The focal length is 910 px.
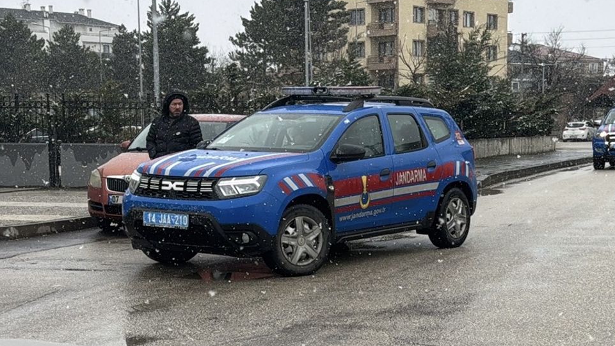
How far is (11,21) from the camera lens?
77312mm

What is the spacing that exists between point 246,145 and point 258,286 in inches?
69.9

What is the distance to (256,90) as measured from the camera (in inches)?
948

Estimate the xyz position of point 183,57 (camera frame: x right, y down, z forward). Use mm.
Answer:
(-9342, -8698, 69040)

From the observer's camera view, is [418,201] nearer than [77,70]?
Yes

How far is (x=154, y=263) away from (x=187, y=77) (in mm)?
60661

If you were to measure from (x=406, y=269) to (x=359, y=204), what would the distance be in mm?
765

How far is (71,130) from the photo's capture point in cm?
1848

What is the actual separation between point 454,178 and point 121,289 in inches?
159

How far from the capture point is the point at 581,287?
753cm

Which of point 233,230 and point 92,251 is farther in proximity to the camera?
point 92,251

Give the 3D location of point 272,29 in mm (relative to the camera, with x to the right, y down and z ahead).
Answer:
(-2399, -9943, 63166)

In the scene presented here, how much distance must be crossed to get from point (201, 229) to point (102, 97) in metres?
12.0

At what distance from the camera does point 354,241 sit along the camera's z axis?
10.8 meters

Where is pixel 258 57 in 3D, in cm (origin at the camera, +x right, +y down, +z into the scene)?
(-346, -824, 6485)

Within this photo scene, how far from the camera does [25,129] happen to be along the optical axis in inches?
754

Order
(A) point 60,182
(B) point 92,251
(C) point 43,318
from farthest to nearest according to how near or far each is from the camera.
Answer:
(A) point 60,182 → (B) point 92,251 → (C) point 43,318

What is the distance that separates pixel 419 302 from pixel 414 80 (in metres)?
25.7

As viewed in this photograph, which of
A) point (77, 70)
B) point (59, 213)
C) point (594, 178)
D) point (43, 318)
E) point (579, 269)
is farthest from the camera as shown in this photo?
point (77, 70)

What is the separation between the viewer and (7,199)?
1553cm

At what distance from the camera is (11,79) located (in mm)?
76054

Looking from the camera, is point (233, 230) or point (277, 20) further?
point (277, 20)

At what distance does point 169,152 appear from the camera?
10.9 metres
